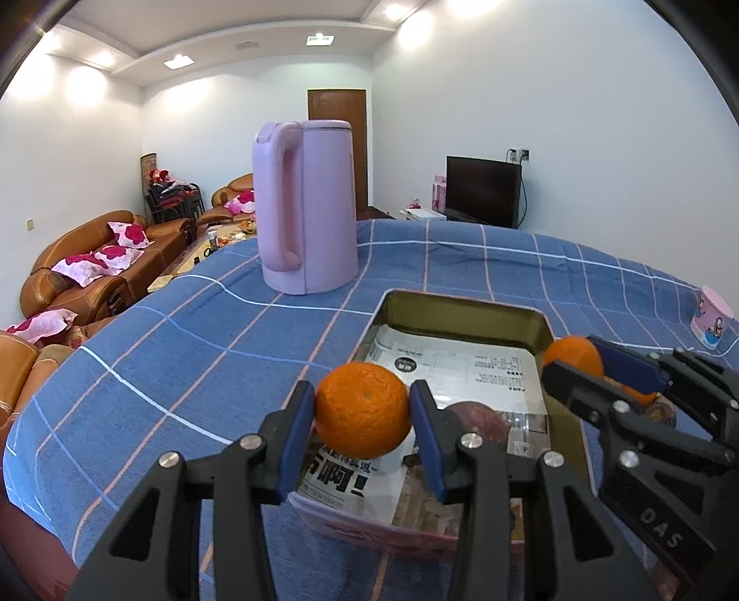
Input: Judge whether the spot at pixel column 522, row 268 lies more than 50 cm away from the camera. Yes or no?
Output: no
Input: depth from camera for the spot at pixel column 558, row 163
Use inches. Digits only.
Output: 43.1
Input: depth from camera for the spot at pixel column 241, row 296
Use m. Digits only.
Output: 0.336
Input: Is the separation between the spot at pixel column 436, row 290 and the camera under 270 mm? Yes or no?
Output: no
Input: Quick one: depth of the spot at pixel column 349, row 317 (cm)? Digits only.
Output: 30.0
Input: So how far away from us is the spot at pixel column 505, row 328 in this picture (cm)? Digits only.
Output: 23.7
